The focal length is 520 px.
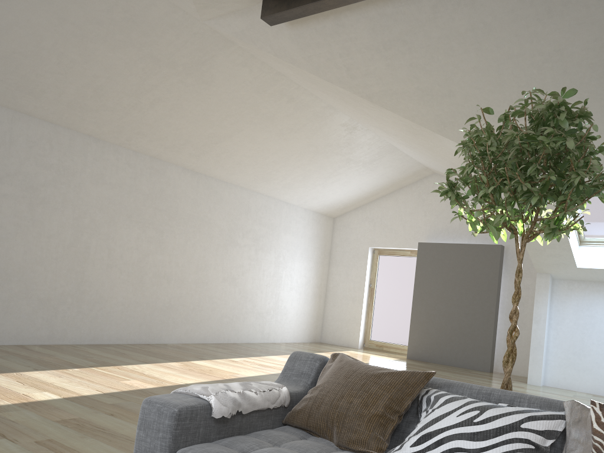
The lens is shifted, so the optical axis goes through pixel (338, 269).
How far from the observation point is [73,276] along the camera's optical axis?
22.6 feet

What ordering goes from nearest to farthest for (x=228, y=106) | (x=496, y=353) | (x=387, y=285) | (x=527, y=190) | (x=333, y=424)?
(x=333, y=424), (x=527, y=190), (x=228, y=106), (x=496, y=353), (x=387, y=285)

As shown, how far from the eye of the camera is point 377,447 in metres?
1.89

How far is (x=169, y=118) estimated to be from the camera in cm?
694

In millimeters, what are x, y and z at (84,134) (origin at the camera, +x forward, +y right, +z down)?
(6893, -3339, -1780)

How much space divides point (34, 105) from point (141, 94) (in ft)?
4.02

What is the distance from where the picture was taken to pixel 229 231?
9.11m

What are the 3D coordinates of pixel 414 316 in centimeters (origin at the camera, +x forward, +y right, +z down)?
(998, 146, 89)

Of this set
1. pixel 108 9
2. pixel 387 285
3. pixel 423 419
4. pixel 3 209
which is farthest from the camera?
pixel 387 285

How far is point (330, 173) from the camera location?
9.49 meters

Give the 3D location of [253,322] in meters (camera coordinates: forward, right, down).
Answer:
(9.74, -1.57, 0.99)

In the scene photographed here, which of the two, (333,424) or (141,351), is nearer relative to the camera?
(333,424)

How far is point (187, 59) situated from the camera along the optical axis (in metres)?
5.94

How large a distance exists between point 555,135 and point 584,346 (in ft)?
21.3

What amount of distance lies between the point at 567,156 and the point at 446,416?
3.95ft

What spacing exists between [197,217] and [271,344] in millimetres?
2804

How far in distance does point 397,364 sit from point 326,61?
5203 millimetres

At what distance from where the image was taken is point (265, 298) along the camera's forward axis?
9.95 metres

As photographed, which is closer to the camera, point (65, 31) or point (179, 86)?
point (65, 31)

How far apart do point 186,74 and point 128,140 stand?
1591mm

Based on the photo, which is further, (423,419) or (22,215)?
(22,215)

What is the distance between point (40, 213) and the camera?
649 cm

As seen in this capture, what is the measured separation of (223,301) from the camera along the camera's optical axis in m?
9.08
